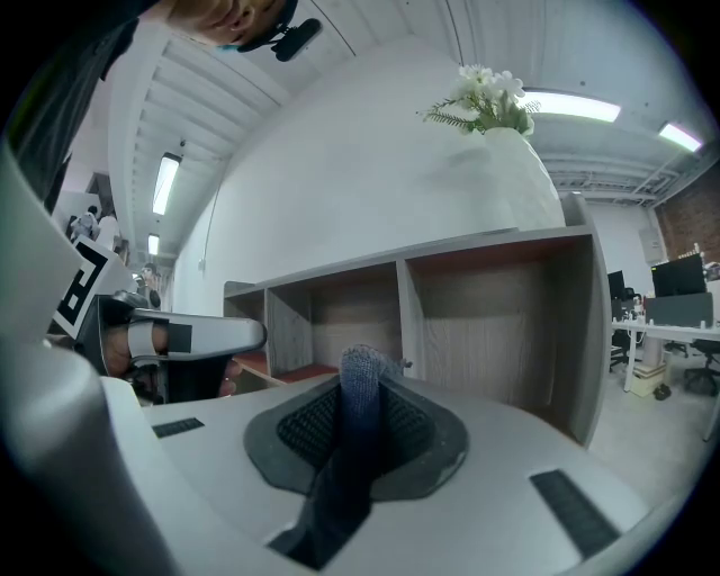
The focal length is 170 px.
Under 19 inches from the camera, point <378, 194>? Yes or no?

Yes

Report the depth value at the cloth near <358, 387>. (Unit: inches) Digits only.

3.6

Need depth of point <241, 288> from the camera. (Unit: inches) Digits only.

20.7

Order point <249, 177> and point <299, 305> by distance to the camera: which is closest?

point <299, 305>

